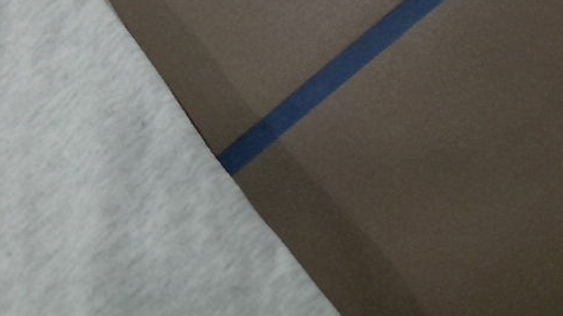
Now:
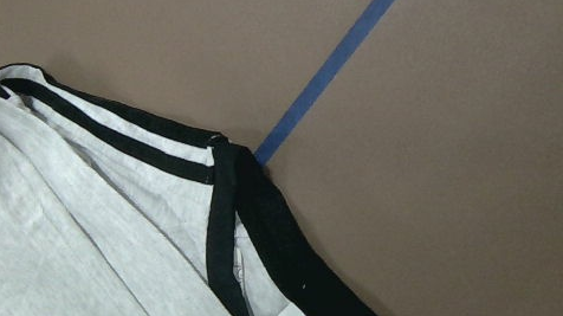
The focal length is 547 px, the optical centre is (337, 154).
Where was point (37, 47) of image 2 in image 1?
out of view
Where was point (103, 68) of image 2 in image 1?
out of view
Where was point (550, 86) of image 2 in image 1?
[500, 291]
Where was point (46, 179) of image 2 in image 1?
out of view
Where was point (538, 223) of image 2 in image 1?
out of view
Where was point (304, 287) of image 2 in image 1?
out of view
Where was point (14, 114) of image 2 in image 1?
out of view
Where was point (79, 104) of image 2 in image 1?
out of view
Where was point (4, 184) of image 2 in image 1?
out of view
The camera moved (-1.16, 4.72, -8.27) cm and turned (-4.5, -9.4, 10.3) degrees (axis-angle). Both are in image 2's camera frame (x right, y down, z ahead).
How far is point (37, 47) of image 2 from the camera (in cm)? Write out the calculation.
In image 1: out of view, so can't triangulate
Depth by eye ~ 40.2 cm
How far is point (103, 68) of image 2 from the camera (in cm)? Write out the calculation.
In image 1: out of view, so can't triangulate
Depth by eye ~ 36.9 cm
